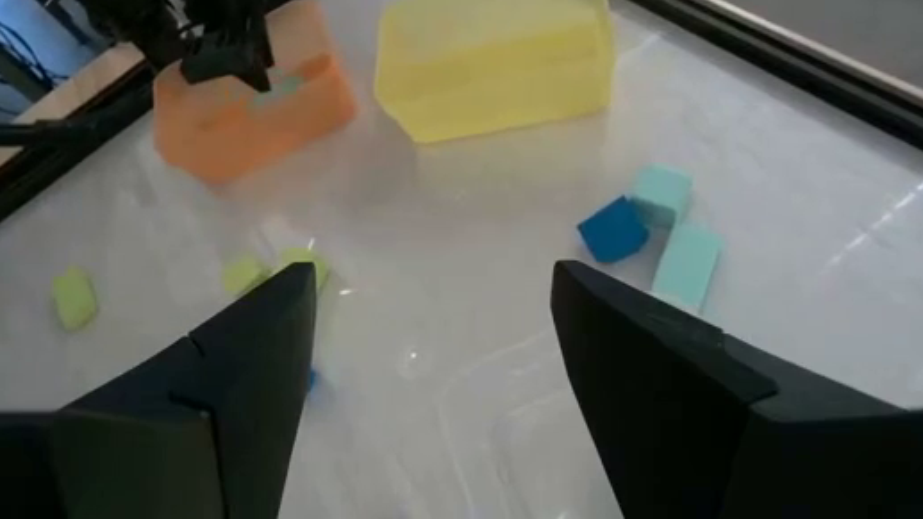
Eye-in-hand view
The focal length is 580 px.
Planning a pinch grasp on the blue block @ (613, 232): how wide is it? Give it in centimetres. 3.5 centimetres
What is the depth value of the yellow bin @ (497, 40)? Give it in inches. 21.0 inches
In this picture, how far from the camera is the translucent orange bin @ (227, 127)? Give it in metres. 0.512 metres
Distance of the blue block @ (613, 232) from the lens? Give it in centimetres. 38.4 centimetres
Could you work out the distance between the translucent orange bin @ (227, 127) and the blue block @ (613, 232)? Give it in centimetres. 32.9 centimetres
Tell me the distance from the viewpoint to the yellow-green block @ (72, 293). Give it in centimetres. 55.2 centimetres
